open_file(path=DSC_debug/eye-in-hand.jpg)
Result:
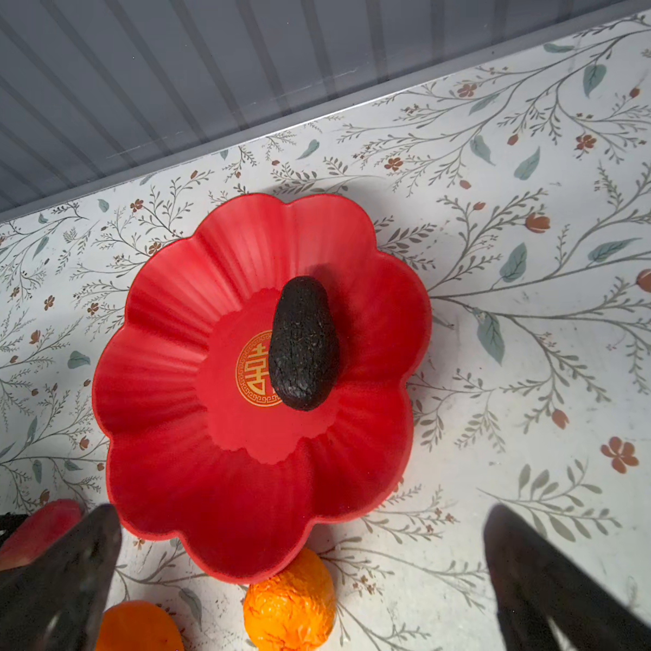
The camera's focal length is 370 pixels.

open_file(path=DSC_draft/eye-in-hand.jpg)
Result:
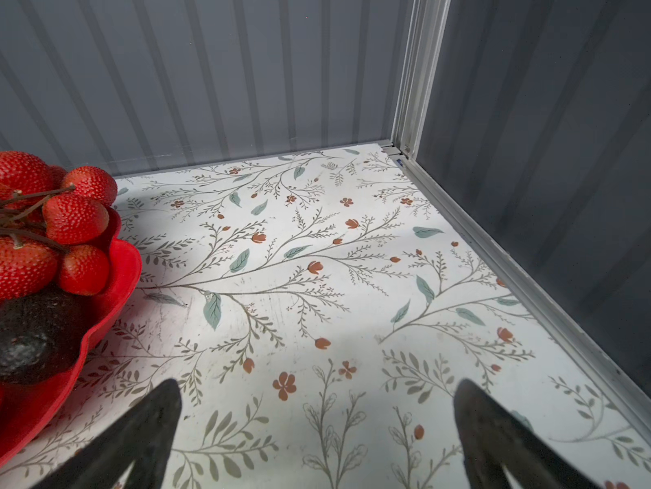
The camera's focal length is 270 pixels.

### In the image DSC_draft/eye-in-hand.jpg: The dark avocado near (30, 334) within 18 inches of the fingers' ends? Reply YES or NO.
YES

